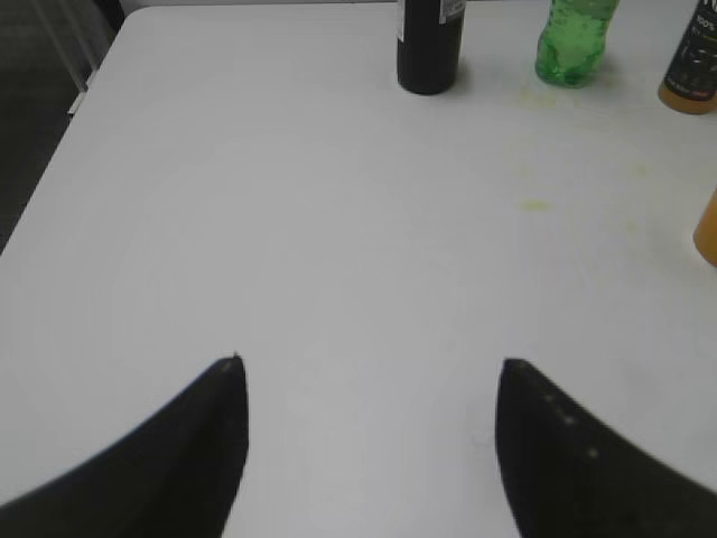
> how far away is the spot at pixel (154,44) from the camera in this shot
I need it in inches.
Its depth is about 25.4 inches.
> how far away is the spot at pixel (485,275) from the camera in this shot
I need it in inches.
Its depth is about 16.9 inches.
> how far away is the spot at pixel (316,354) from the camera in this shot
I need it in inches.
Its depth is about 15.4 inches.
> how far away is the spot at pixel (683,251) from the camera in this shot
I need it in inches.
Its depth is about 17.4 inches.
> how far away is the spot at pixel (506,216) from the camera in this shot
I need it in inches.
Its depth is about 18.4 inches.
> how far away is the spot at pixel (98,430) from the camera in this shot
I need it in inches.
Its depth is about 14.2 inches.
